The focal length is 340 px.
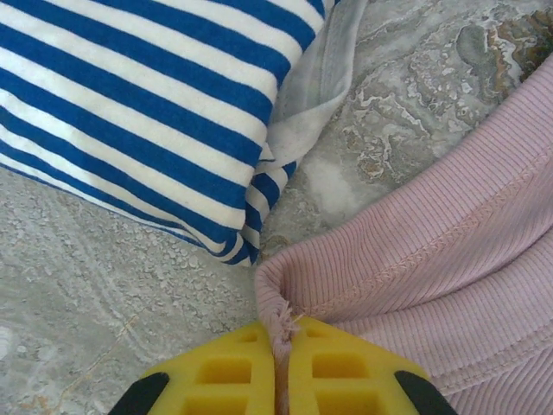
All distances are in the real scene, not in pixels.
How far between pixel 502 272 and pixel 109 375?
12.0 cm

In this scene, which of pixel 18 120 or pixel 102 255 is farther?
pixel 102 255

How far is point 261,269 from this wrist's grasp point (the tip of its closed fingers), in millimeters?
19

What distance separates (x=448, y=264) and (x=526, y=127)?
0.049 m

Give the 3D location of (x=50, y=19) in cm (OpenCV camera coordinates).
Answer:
(-5.2, -4.3, 7.7)

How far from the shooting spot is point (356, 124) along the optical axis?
111 mm

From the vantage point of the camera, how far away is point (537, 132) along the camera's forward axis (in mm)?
102

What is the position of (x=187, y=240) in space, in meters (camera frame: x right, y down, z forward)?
(-0.024, 0.009, 0.091)

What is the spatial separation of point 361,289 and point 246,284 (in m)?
0.034

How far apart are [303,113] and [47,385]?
0.110 metres

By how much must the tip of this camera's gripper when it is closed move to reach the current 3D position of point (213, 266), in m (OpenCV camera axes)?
(-0.021, -0.017, 0.011)

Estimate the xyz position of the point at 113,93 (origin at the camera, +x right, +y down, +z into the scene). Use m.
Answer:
(-0.036, -0.025, 0.073)

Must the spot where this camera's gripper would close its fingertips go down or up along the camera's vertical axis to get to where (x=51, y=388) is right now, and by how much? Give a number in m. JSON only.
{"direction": "down", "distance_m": 0.018}

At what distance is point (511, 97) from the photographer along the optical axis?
0.350 feet

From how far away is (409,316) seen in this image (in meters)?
0.099

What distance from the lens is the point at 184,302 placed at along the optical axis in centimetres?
10.2

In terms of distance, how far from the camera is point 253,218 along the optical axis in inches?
3.72

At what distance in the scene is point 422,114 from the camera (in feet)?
0.363

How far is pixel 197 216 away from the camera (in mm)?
72

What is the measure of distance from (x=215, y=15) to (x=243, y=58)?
12mm

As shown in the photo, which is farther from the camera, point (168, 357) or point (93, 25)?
point (168, 357)

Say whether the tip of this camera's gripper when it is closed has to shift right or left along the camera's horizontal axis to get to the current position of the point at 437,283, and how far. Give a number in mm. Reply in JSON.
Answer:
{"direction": "right", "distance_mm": 46}

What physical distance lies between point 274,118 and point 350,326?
0.069 metres

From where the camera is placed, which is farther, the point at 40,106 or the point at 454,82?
the point at 454,82

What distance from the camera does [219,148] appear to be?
0.230 feet
